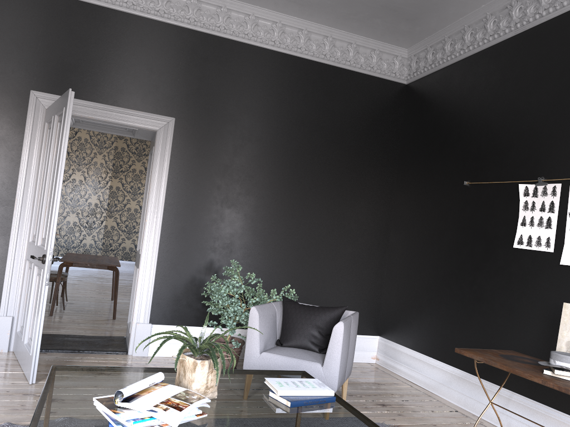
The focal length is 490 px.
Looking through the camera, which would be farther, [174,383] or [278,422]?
[174,383]

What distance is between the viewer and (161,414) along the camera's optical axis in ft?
6.11

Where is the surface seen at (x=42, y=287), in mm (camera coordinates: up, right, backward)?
(-513, -1933, -3926)

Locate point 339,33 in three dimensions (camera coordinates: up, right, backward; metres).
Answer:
(2.25, 0.65, -5.82)

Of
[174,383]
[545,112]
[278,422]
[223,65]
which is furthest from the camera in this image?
[223,65]

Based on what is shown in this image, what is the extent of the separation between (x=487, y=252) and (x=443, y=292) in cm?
72

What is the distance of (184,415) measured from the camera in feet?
6.20

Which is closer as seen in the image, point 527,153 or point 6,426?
point 6,426

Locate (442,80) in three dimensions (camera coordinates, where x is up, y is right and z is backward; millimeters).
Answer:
(1617, 1782, -5573)

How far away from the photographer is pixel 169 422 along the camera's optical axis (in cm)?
184

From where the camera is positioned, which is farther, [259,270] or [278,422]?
[259,270]

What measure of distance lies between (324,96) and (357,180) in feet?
3.55

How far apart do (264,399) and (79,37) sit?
13.8ft

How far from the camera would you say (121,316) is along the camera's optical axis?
723 cm

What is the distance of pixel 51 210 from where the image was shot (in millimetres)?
3982

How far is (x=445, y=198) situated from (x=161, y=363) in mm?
3407

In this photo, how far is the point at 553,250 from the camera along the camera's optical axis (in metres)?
3.94

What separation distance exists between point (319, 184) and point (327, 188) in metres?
0.12

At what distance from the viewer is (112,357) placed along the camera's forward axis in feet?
16.2

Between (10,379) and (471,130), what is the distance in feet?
15.7

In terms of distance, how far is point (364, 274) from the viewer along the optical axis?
19.9 feet

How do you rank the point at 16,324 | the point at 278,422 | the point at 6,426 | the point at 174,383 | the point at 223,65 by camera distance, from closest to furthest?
the point at 278,422 < the point at 174,383 < the point at 6,426 < the point at 16,324 < the point at 223,65

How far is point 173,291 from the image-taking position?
528cm
